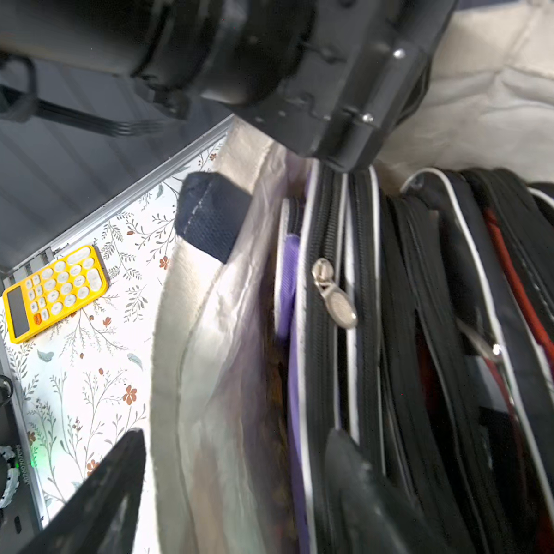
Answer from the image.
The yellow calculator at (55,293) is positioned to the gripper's left.
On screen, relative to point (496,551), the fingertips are higher.
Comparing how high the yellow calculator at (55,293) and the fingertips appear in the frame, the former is higher.
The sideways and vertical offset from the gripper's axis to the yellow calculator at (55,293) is 25.4 cm left and 12.6 cm down.
